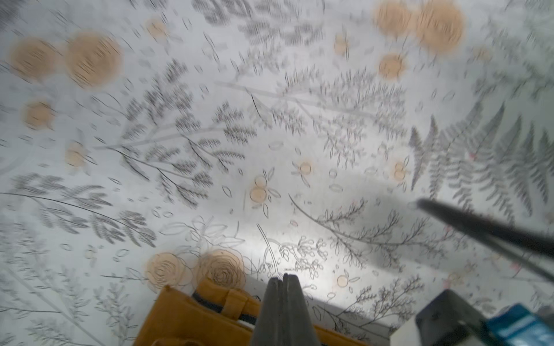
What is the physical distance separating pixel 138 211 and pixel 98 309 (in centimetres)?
7.4

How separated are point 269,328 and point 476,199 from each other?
200mm

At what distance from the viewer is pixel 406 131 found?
0.162 metres

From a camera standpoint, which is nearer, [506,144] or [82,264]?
[82,264]

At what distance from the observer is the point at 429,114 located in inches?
6.44

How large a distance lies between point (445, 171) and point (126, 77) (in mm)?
268

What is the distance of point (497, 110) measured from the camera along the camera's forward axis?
6.58 inches

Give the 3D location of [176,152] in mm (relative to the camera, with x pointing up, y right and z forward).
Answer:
(15, -80, 151)

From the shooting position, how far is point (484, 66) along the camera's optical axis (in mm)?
167

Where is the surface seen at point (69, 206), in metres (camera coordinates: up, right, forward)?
(-0.023, -0.158, 0.146)

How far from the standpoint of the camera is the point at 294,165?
0.156 meters

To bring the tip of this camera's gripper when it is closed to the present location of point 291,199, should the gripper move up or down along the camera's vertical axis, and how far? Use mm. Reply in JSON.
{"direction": "up", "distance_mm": 30}

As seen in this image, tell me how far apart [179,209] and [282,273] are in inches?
3.68

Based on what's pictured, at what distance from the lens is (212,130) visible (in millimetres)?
153

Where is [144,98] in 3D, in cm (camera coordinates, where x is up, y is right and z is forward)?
(5.4, -10.5, 15.1)

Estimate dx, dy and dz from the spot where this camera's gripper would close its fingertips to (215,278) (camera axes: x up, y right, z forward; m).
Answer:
(-0.027, -0.049, 0.055)

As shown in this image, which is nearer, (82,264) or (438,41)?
(82,264)

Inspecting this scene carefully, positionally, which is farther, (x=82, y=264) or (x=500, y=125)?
(x=500, y=125)

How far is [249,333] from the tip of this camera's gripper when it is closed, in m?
0.047

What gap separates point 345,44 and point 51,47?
230 millimetres

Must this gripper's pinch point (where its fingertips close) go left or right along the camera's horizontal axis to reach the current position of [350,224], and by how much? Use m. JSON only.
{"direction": "right", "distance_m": 0.058}

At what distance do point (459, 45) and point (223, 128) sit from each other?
21.1 centimetres

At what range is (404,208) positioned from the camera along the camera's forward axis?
161 mm

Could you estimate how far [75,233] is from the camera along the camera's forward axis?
5.73 inches

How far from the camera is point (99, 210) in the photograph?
0.147 metres
